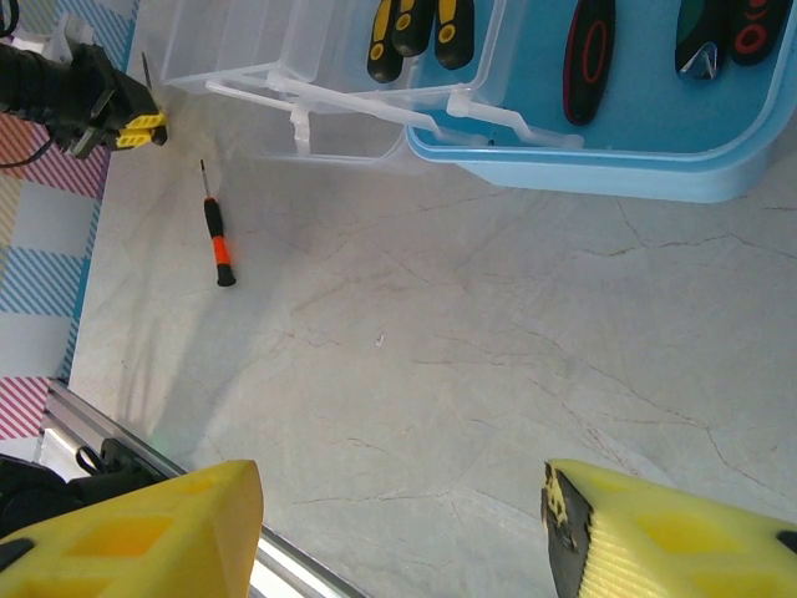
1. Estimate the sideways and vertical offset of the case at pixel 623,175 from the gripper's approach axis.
Shift 9.0 cm to the right and 3.2 cm up.
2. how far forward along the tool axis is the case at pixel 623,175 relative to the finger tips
Estimated 12.8 cm.
